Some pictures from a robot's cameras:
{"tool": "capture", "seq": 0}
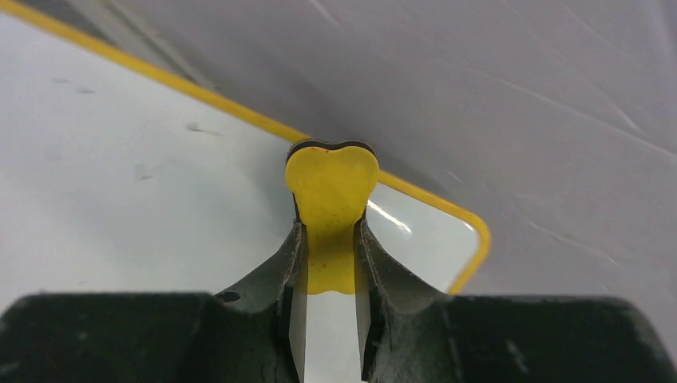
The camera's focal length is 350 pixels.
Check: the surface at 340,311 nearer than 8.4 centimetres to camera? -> nope
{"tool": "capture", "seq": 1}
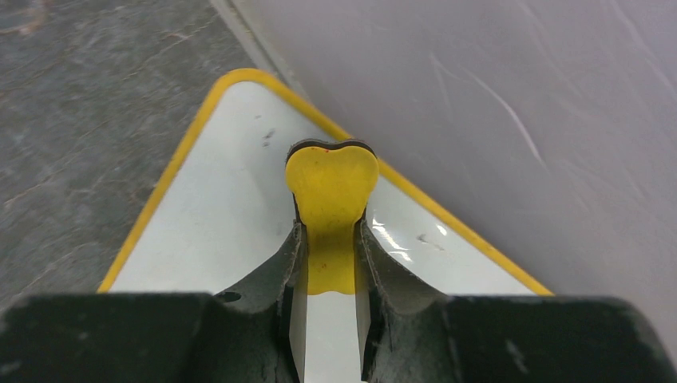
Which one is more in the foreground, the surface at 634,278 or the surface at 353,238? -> surface at 353,238
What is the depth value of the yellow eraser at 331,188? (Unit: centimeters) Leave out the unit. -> 13.7
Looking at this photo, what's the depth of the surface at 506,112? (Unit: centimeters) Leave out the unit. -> 21.2
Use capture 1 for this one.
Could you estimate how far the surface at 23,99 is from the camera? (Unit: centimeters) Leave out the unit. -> 26.7
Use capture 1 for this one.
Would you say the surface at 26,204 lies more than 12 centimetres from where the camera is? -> yep
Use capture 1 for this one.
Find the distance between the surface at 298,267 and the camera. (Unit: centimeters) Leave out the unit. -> 9.6
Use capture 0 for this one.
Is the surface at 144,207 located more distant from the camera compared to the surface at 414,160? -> nope
